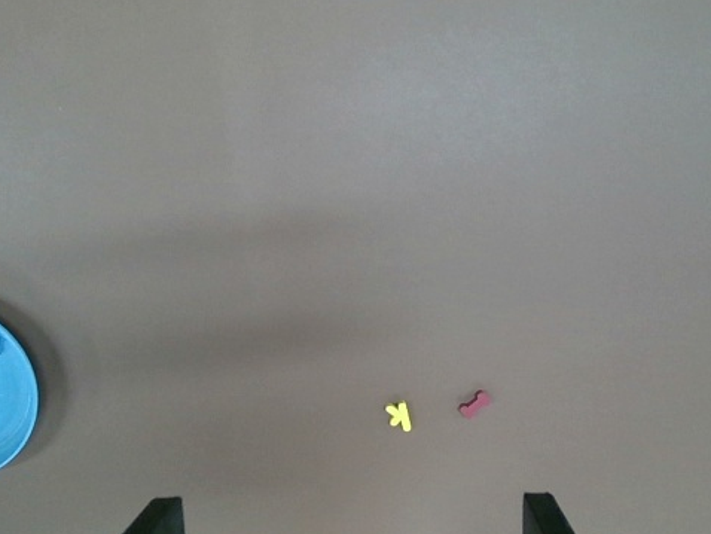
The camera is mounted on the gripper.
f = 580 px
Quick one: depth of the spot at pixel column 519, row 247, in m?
About 0.575 m.
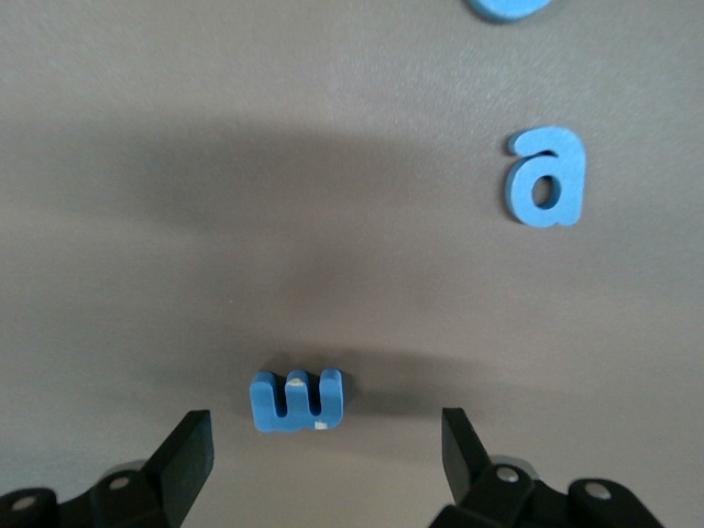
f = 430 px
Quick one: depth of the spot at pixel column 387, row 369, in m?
About 0.171 m.
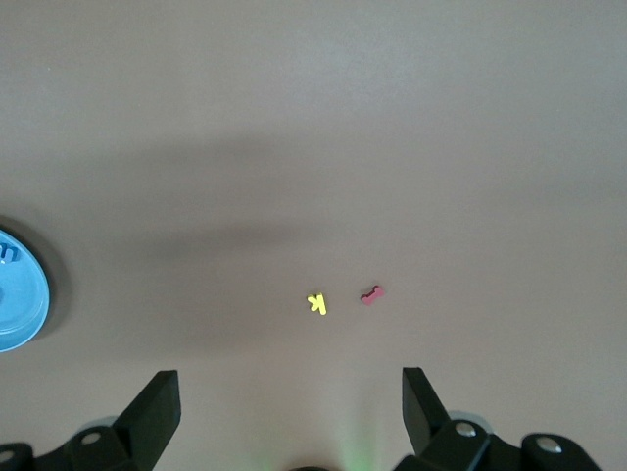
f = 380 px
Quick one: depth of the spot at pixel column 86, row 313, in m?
About 0.544 m.
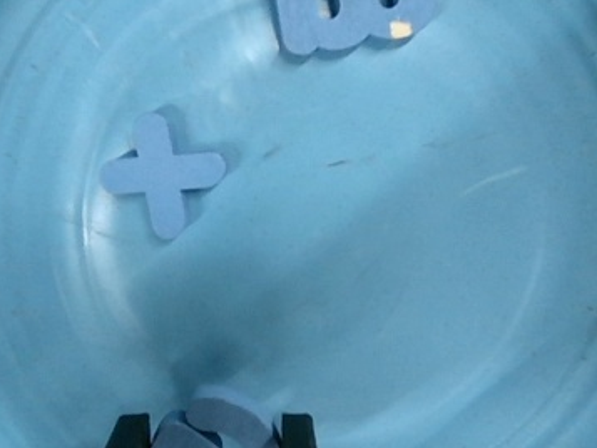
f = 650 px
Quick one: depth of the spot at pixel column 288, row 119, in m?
About 0.157 m.
